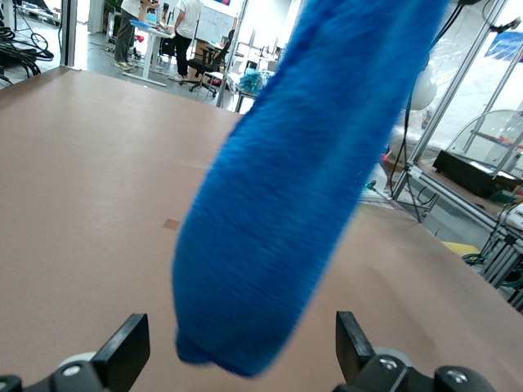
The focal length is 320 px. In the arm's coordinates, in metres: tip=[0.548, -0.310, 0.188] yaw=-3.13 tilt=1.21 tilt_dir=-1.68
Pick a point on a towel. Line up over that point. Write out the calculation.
Towel: pixel (287, 205)
Going straight down, the gripper lands at: (244, 319)
Offset right in the image ≈ -0.002 m
Offset up in the image ≈ -0.010 m, ignoring height (the point only appears above the landing spot because of the viewpoint)
Image right, in the arm's axes = (cos(yaw), sin(yaw)) = (cos(-3.13), sin(-3.13)) = (-1.000, -0.012)
Image up, in the arm's axes = (-sin(yaw), cos(yaw)) = (0.012, -1.000)
Move = offset right * image right + offset up * image up = -0.002 * (-1.000, -0.012) + (-0.010) * (0.012, -1.000) = (0.002, 0.010) m
Target = tip + move = (0.548, -0.310) + (0.002, 0.010) = (0.550, -0.300) m
Distance to move = sqrt(0.002^2 + 0.010^2) = 0.010 m
Already lined up (within 0.02 m)? 0.010 < 0.02, so yes
